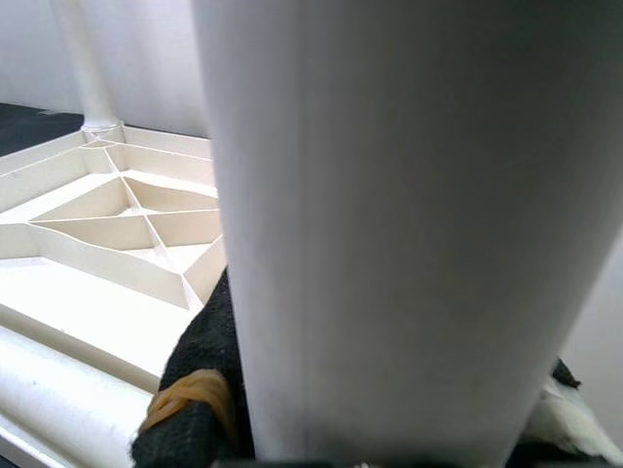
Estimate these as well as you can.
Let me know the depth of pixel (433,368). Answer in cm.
6.0 cm

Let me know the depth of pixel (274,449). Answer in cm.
7.1 cm

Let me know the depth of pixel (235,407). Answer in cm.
6.9 cm

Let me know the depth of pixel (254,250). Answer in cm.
6.2 cm

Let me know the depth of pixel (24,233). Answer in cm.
33.8 cm

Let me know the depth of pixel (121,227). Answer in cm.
34.9 cm

